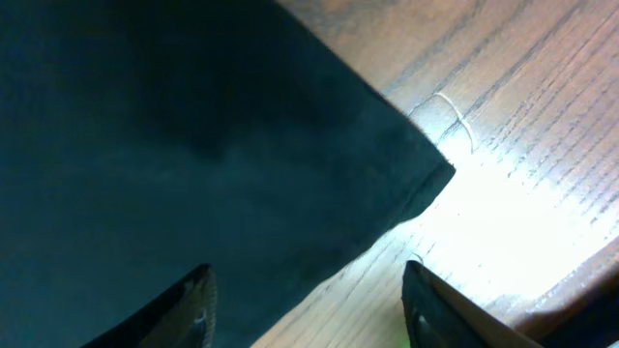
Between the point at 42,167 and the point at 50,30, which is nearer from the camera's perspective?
the point at 50,30

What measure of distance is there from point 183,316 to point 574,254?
17.5 cm

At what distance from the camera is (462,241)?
14.8cm

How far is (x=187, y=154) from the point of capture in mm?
133

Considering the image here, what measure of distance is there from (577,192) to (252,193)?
14.3cm

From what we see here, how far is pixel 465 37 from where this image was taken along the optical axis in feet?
0.372

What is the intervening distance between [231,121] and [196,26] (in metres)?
0.037

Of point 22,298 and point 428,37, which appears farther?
point 22,298

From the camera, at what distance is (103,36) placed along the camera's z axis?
4.56 inches

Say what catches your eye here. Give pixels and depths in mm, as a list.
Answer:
- shirt (425,179): 136 mm

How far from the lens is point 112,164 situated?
0.446 feet

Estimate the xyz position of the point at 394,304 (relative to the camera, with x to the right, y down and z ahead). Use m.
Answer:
(0.046, 0.069, 0.164)

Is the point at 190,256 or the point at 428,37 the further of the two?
the point at 190,256

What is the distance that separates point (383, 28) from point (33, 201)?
0.171 meters

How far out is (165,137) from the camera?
0.130 meters

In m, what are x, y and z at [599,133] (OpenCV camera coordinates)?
(0.119, -0.016, 0.126)

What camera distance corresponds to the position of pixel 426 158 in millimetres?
132

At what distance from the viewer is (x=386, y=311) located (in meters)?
0.167
